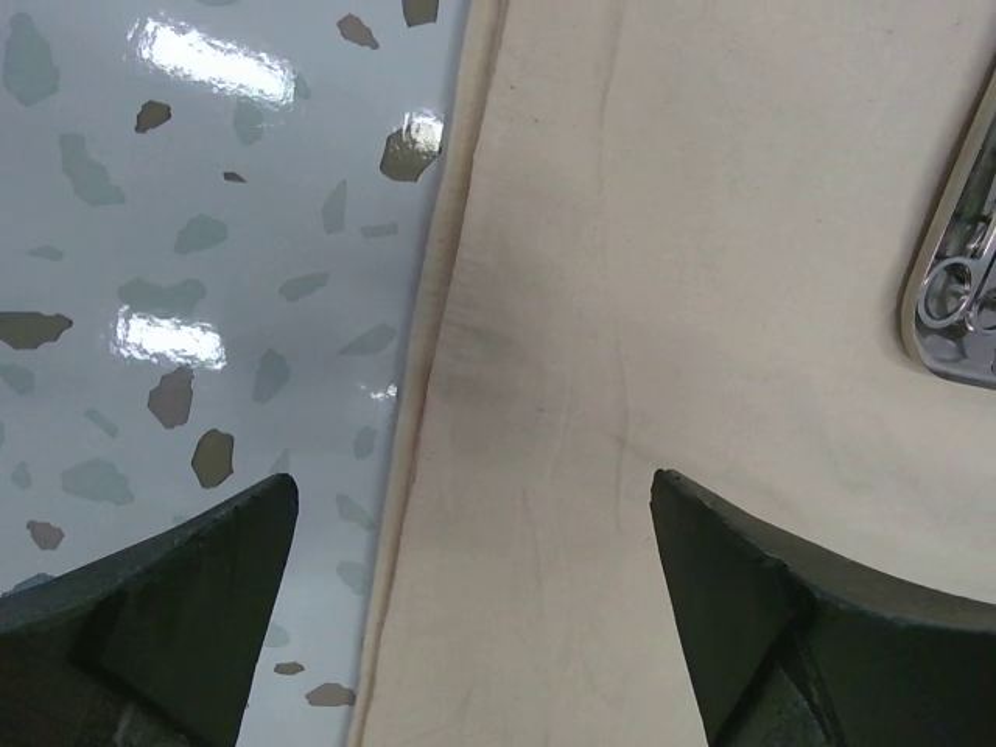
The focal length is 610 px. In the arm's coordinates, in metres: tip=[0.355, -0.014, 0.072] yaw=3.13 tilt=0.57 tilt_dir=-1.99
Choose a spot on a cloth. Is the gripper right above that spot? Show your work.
Cloth: at (707, 179)
Going straight down, the gripper lands at: (438, 397)
Gap right in the image ≈ 0.090 m
Gap up in the image ≈ 0.069 m
Image right, in the arm's axes = (cos(yaw), sin(yaw)) = (cos(3.13), sin(3.13)) = (-1.000, 0.012)
Image up, in the arm's axes = (-sin(yaw), cos(yaw)) = (-0.012, -1.000)
Move = gap right × image right + gap up × image up = 0.090 × (-1.000, 0.012) + 0.069 × (-0.012, -1.000) = (-0.091, -0.068) m
New position = tip + move = (0.355, -0.014) + (-0.091, -0.068) = (0.264, -0.082) m
Length of the move = √((-0.091)² + (-0.068)²) = 0.114 m
Lined up (within 0.02 m)? 0.114 ≥ 0.02, so no
